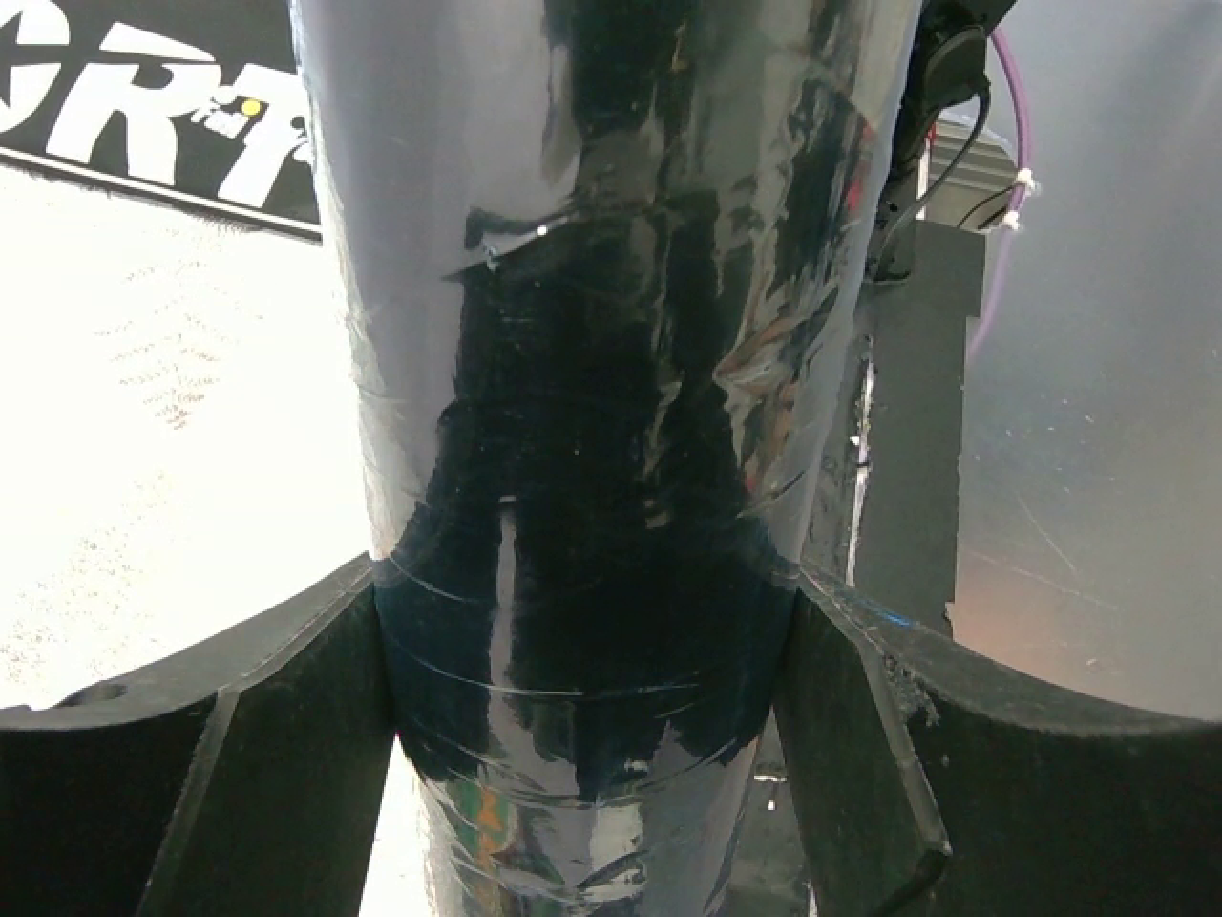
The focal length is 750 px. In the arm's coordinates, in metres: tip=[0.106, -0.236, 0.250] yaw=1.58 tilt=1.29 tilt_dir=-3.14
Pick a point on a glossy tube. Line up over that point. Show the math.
Glossy tube: at (600, 205)
Where the gripper would land: (589, 556)
Offset right in the image ≈ -0.002 m
Offset up in the image ≈ 0.005 m
Image right, in the arm's axes = (cos(yaw), sin(yaw)) = (cos(1.58), sin(1.58)) = (-0.009, 1.000)
Image up, in the arm's axes = (-sin(yaw), cos(yaw)) = (-1.000, -0.009)
Move = offset right × image right + offset up × image up = -0.002 × (-0.009, 1.000) + 0.005 × (-1.000, -0.009) = (-0.005, -0.002) m
Goal = tip + move = (0.106, -0.236) + (-0.005, -0.002) = (0.101, -0.238) m
Distance to move = √((-0.005)² + (-0.002)²) = 0.005 m
Lined up before the move (within 0.02 m)? 0.005 < 0.02, so yes
